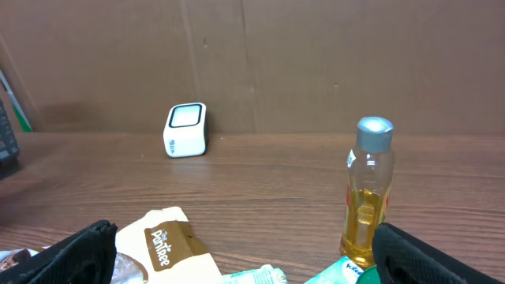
Operator: Fingertips to the packet at (x=337, y=271), what's the distance? Use millimetres.
Robot: 200mm
